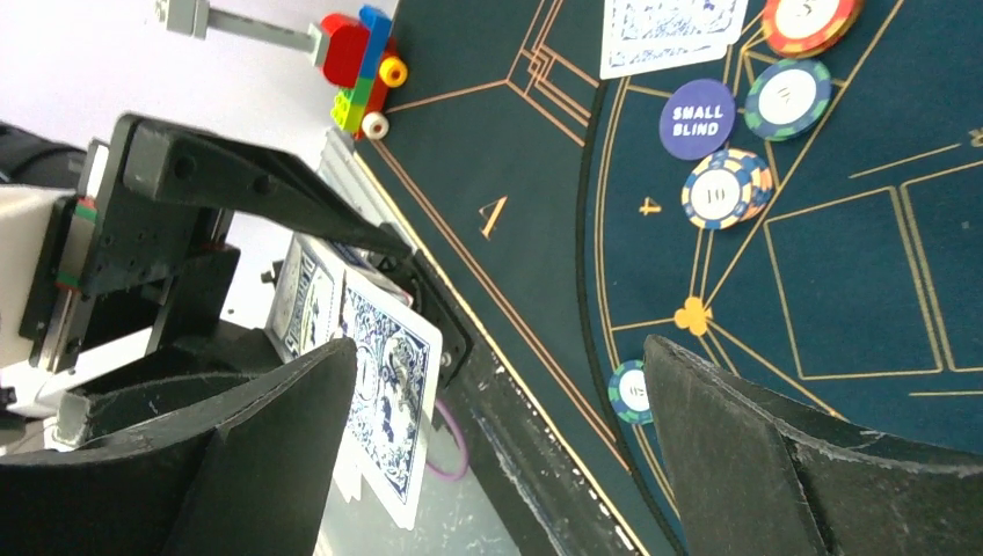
> In meters, how far is the blue small-blind disc from the fingertips along x, y and z, given camera axes x right, y down, z forward? Positive values mean it lies in that axis's positive direction from the fingertips.
(0.121, -0.126, 0.153)
> Give the vector from the gripper fingertips to the protruding card in meters, in the camera frame with x right, y down, z forward.
(-0.034, 0.008, 0.010)
